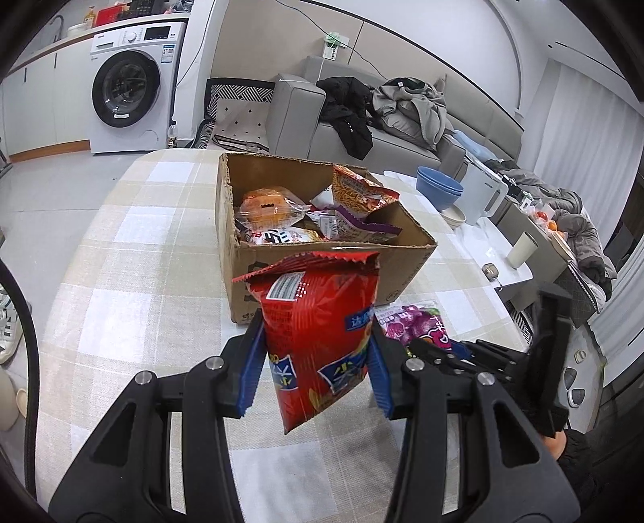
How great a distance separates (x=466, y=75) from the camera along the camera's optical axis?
2.10 metres

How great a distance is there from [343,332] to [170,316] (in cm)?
25.7

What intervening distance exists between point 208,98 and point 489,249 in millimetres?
2495

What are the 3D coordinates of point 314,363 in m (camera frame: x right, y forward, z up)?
(0.000, 0.095, -0.045)

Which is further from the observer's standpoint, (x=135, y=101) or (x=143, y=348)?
(x=135, y=101)

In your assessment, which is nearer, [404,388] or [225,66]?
[404,388]

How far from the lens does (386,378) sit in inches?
2.91

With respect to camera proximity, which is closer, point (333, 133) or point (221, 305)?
point (221, 305)

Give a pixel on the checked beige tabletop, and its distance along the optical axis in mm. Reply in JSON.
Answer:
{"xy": [133, 290], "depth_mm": 263}

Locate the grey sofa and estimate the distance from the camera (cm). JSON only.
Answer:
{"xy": [298, 113], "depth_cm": 126.9}

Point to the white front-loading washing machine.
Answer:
[129, 89]

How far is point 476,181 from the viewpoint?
94.8cm

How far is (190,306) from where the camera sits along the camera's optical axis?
280 millimetres

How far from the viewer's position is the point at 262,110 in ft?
6.88

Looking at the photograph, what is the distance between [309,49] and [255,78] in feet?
1.93

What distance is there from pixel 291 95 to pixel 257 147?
0.75 m

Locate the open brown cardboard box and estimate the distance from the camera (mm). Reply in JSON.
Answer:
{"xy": [268, 256], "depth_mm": 214}

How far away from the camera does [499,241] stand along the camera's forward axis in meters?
1.07

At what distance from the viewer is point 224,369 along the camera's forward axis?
7.2cm

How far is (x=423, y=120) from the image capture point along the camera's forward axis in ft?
5.98

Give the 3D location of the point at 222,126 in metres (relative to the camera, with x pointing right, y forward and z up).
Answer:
(-0.921, 2.082, 1.253)
